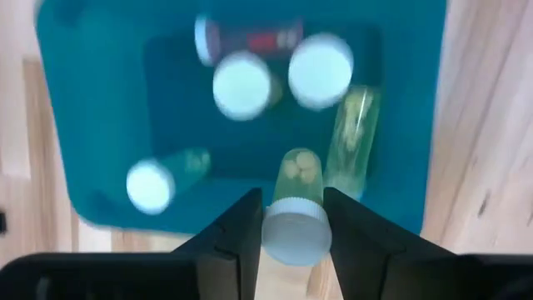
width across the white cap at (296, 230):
2.2 cm
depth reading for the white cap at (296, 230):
8.6 cm
